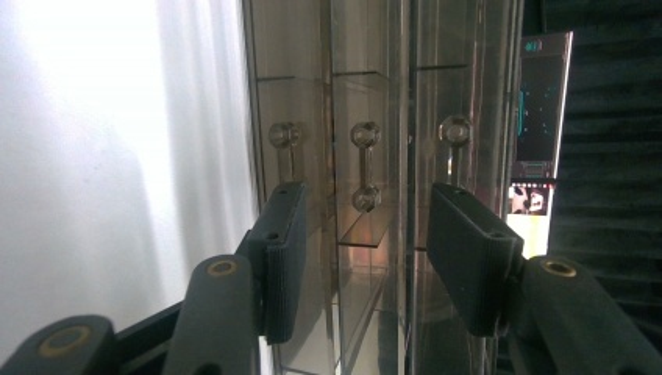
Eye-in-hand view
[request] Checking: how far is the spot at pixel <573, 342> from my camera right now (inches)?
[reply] 1.9 in
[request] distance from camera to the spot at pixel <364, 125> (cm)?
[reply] 11.7 cm
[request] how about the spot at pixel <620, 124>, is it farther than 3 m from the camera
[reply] nope
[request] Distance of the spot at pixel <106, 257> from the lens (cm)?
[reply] 9.0 cm
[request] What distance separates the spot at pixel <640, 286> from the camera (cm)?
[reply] 160.0 cm
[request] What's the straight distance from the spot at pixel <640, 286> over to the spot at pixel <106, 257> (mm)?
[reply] 2197 mm
